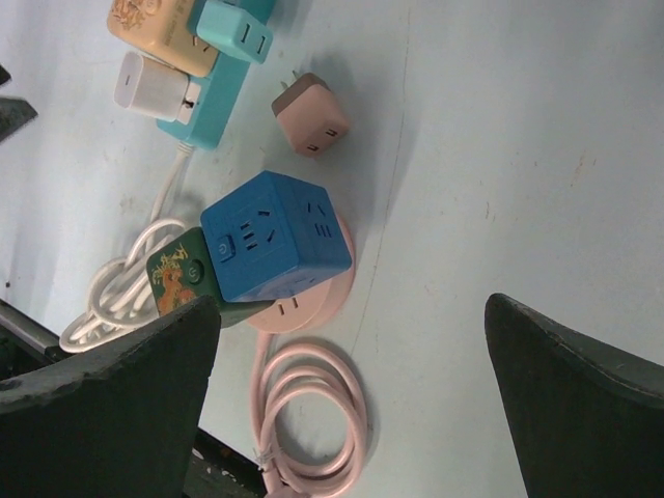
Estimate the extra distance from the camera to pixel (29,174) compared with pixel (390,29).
About 24.9 cm
